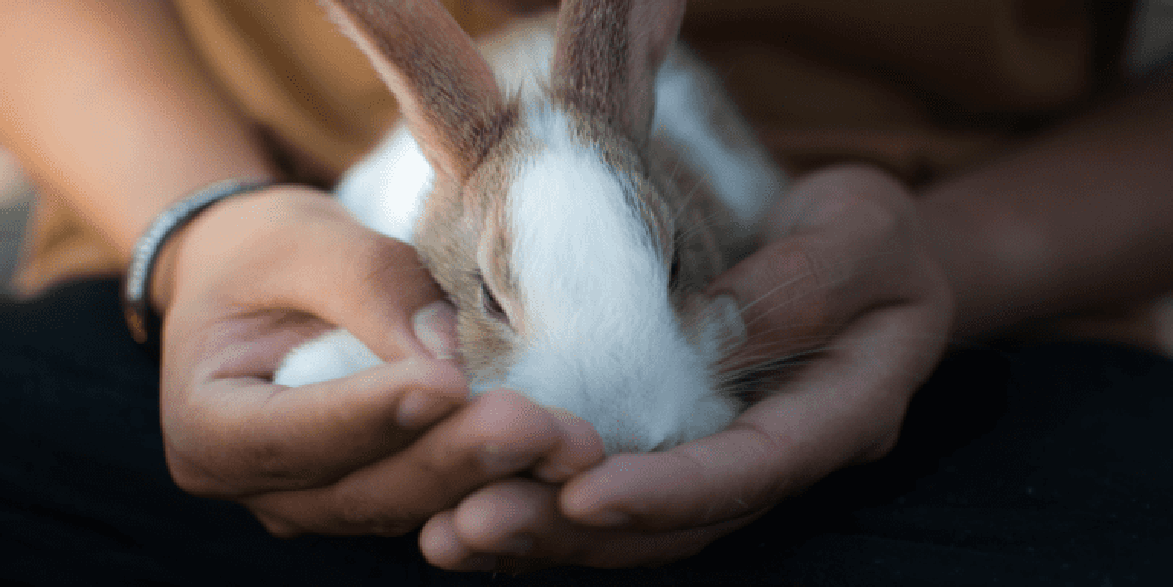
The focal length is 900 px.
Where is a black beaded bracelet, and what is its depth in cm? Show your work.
Location: (156, 245)
Opposite edges: (124, 315), (228, 179)
Apparent span = √((228 − 124)² + (315 − 179)²) = 171 px
Real span ≈ 5.3 cm
Distance = focal length × real span / apparent span = 900 × 5.3 / 171 = 27.9 cm
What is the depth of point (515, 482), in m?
0.173
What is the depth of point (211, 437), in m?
0.199
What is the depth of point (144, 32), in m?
0.334
